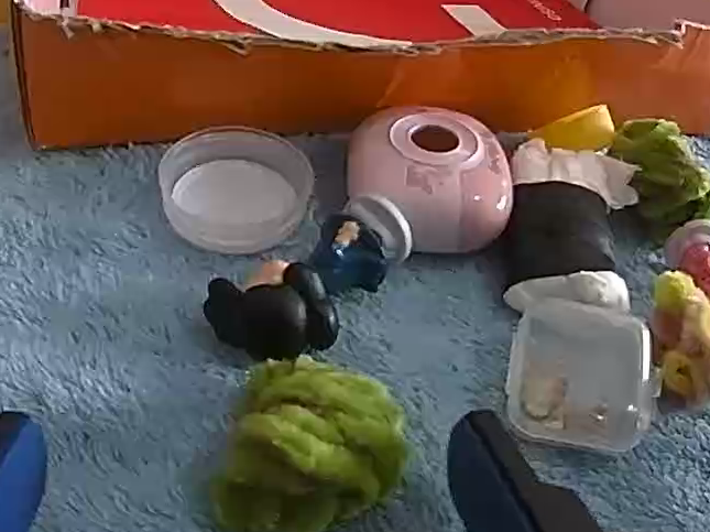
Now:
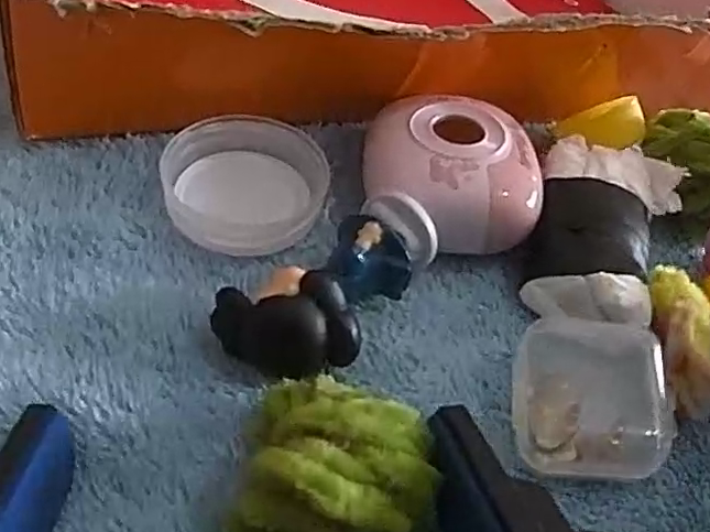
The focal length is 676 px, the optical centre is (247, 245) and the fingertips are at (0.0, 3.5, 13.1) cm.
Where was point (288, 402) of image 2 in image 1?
[270, 377]
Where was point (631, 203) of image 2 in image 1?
[595, 202]
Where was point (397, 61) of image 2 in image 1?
[376, 76]
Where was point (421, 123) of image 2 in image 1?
[399, 133]
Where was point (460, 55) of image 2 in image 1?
[435, 70]
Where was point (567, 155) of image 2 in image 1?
[529, 160]
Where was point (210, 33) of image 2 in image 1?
[204, 52]
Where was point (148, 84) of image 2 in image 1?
[147, 99]
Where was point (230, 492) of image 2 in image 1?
[217, 461]
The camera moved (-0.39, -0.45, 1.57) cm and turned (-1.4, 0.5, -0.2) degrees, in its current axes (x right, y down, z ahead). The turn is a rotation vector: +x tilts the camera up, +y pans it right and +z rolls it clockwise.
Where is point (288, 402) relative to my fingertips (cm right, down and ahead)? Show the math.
In image 1: (270, 377)
Lens distortion: small
Corrected for the turn = (270, 377) rotated by (1.4, -0.5, 0.2) degrees = (264, 360)
Parallax in y = 360 - 402 = -42 px
Pixels from centre = 360 - 245 = 115 px
Depth = (focal length · move down - pixels from centre · move ahead) / parallax = (676 · (-0.45) - 115 · 1.57) / (-42) = (-304.2 - 180.55) / (-42) = -484.75 / (-42) = 11.5 cm
Right of the camera = (x - centre x) · depth / focal length = (288 - 247) · 11.5 / 676 = 0.7 cm
Down from the camera = (y - centre y) · depth / focal length = (402 - 245) · 11.5 / 676 = 2.7 cm
Offset = (right, down, depth) - fingertips = (0.7, 2.7, 11.5) - (0.0, 3.5, 13.1) = (0.7, -0.8, -1.6) cm
Between the fingers? maybe
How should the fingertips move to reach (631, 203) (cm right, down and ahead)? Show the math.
In image 1: (595, 202)
Lens distortion: too large to triangulate
Depth by eye ≈ 15.5 cm
Right of the camera ≈ 10.0 cm
Down from the camera ≈ -1.1 cm
Offset = (right, down, depth) - fingertips = (10.0, -1.1, 15.5) - (0.0, 3.5, 13.1) = (10.0, -4.6, 2.4) cm
Between the fingers? no
